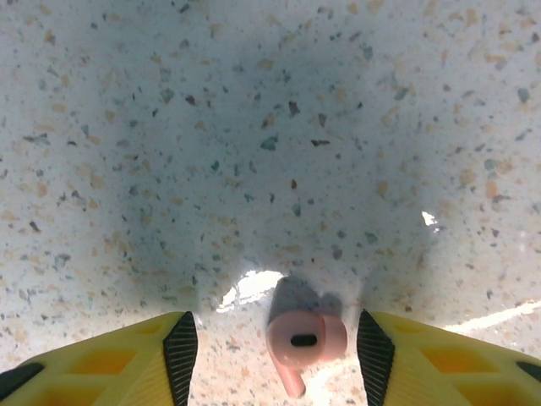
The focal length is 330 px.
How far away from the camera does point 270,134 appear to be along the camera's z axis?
79 mm

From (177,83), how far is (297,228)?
4.6 cm

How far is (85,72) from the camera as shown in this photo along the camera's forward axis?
77mm

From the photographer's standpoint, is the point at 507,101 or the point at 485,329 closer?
the point at 507,101

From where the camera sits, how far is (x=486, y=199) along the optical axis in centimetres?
8.1

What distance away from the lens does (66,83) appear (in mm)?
78

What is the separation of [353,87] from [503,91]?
33 mm

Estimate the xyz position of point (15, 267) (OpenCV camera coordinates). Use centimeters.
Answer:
(-7.8, 1.9, 9.9)

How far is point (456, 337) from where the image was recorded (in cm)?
7.2

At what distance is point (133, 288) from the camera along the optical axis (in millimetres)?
99

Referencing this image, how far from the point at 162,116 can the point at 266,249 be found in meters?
0.043

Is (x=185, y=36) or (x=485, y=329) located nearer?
(x=185, y=36)

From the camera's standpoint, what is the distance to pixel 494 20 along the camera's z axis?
0.067 meters

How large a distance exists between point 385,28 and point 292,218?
0.048 metres

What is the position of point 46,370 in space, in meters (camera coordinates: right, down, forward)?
(-0.042, 0.030, 0.061)

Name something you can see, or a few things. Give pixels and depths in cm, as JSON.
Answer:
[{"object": "salmon-pink earbud", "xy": [302, 339], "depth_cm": 8.6}]

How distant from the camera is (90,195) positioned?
0.089 metres
